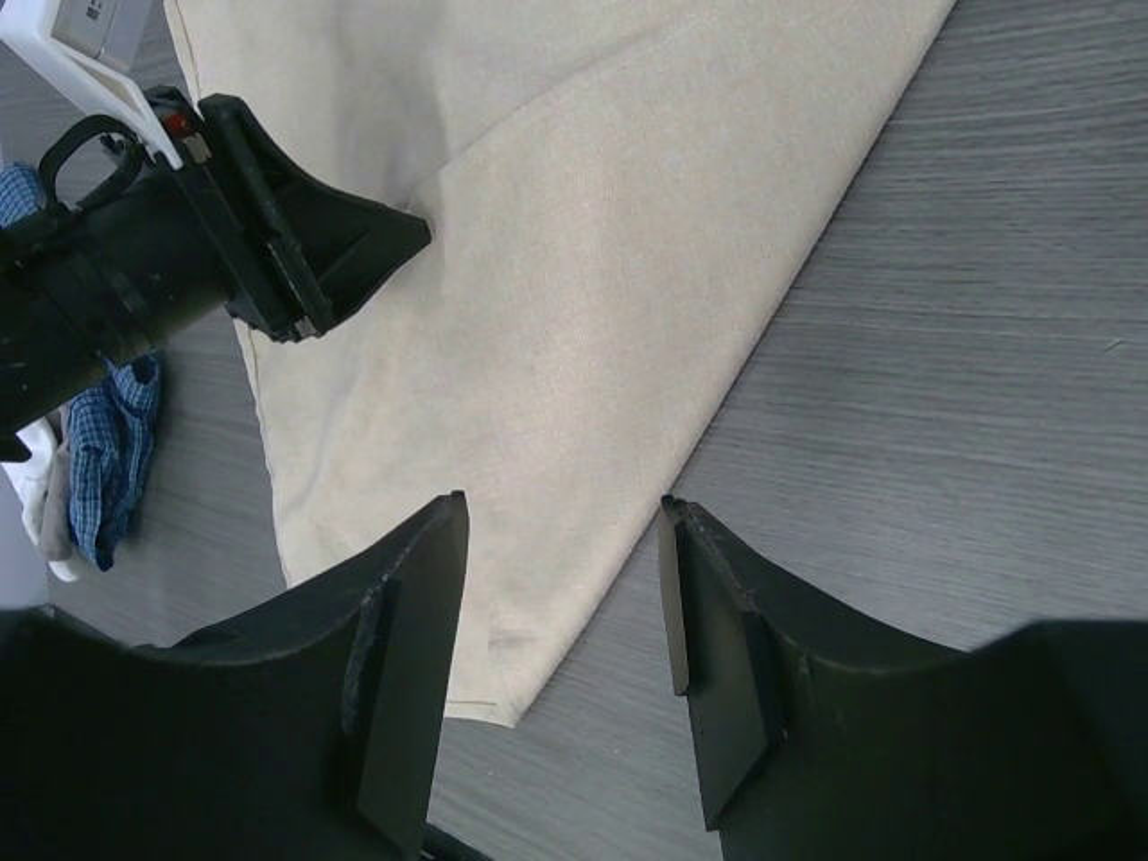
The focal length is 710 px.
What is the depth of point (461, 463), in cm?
38.2
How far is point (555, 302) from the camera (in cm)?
33.5
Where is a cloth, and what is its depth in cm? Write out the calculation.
Position in the image: (113, 413)
Endpoints: (72, 455), (147, 465)
Size in the image = sqrt((147 - 72)**2 + (465 - 455)**2) = 76 px
Actual size ~ 5.3 cm
Distance = focal length * actual size / size in the image = 710 * 5.3 / 76 = 49.5 cm
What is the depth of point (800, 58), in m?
0.262
